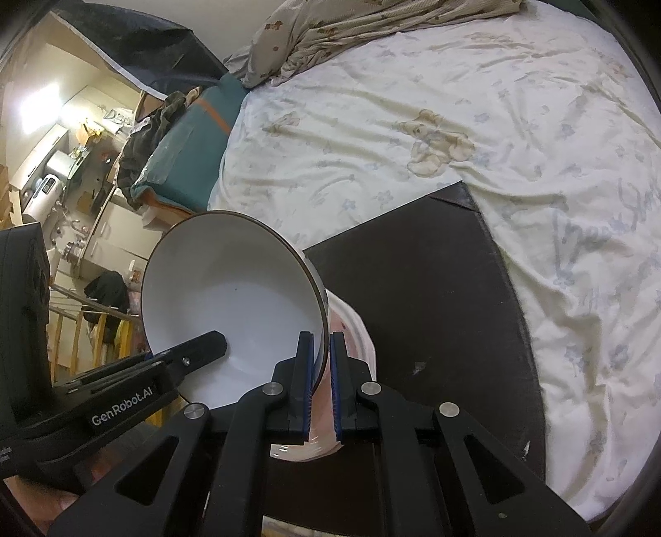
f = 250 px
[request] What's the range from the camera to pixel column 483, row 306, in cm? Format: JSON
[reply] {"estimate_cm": 20.6}
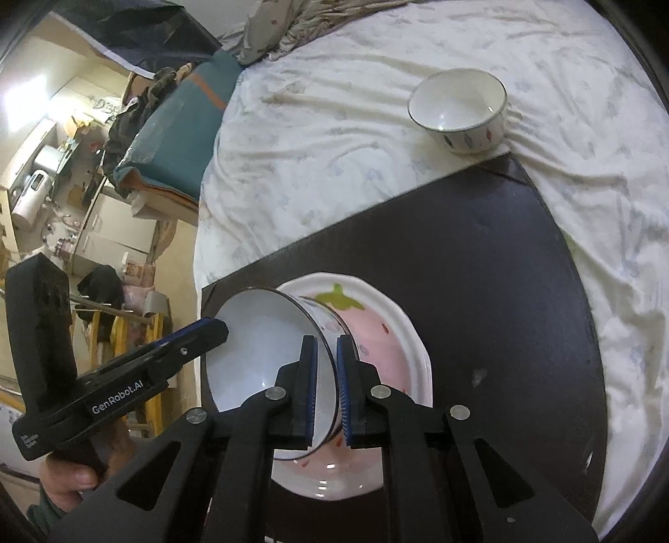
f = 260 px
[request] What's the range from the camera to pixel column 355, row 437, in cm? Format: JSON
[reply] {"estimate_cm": 6.5}
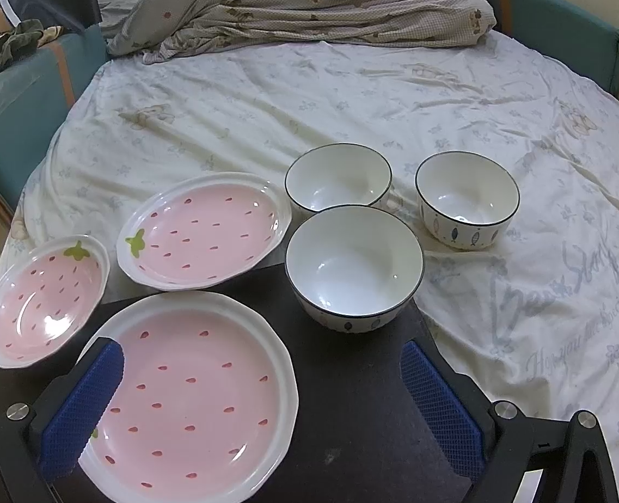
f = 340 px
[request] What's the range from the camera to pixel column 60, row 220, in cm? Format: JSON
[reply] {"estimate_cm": 39.1}
